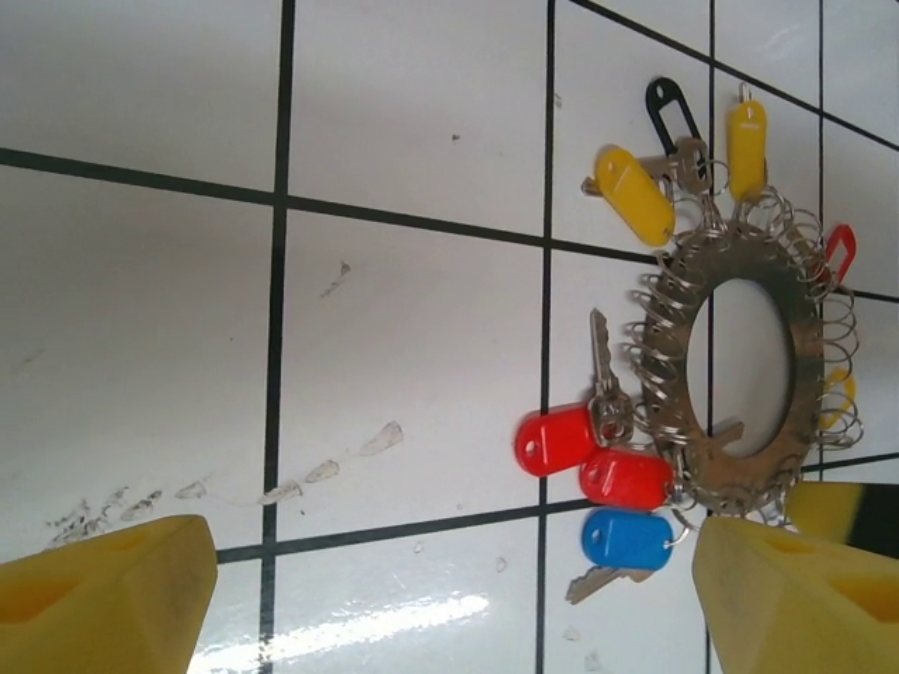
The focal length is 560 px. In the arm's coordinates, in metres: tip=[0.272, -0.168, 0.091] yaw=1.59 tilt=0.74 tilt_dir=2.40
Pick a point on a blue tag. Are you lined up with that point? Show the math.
Blue tag: at (620, 539)
Going straight down, the gripper lands at: (306, 468)
Gap right in the image ≈ 0.125 m
Gap up in the image ≈ -0.039 m
Image right, in the arm's axes = (cos(yaw), sin(yaw)) = (cos(1.59), sin(1.59)) = (-0.019, 1.000)
Image up, in the arm's axes = (-sin(yaw), cos(yaw)) = (-1.000, -0.019)
Move = gap right × image right + gap up × image up = 0.125 × (-0.019, 1.000) + (-0.039) × (-1.000, -0.019) = (0.037, 0.126) m
Target = tip + move = (0.272, -0.168) + (0.037, 0.126) = (0.309, -0.042) m
Distance to move = √(0.037² + 0.126²) = 0.131 m
Lined up (within 0.02 m)? 0.131 ≥ 0.02, so no
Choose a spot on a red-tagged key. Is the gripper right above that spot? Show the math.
Red-tagged key: at (620, 478)
Going straight down, the gripper lands at: (306, 468)
Gap right in the image ≈ 0.123 m
Gap up in the image ≈ -0.013 m
Image right, in the arm's axes = (cos(yaw), sin(yaw)) = (cos(1.59), sin(1.59)) = (-0.019, 1.000)
Image up, in the arm's axes = (-sin(yaw), cos(yaw)) = (-1.000, -0.019)
Move = gap right × image right + gap up × image up = 0.123 × (-0.019, 1.000) + (-0.013) × (-1.000, -0.019) = (0.011, 0.123) m
Target = tip + move = (0.272, -0.168) + (0.011, 0.123) = (0.283, -0.045) m
Distance to move = √(0.011² + 0.123²) = 0.123 m
Lined up (within 0.02 m)? 0.123 ≥ 0.02, so no
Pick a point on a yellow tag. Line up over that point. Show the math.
Yellow tag: at (632, 193)
Going straight down, the gripper lands at: (306, 468)
Gap right in the image ≈ 0.131 m
Gap up in the image ≈ 0.102 m
Image right, in the arm's axes = (cos(yaw), sin(yaw)) = (cos(1.59), sin(1.59)) = (-0.019, 1.000)
Image up, in the arm's axes = (-sin(yaw), cos(yaw)) = (-1.000, -0.019)
Move = gap right × image right + gap up × image up = 0.131 × (-0.019, 1.000) + 0.102 × (-1.000, -0.019) = (-0.104, 0.129) m
Target = tip + move = (0.272, -0.168) + (-0.104, 0.129) = (0.168, -0.039) m
Distance to move = √((-0.104)² + 0.129²) = 0.166 m
Lined up to begin with (within 0.02 m)? 0.166 ≥ 0.02, so no
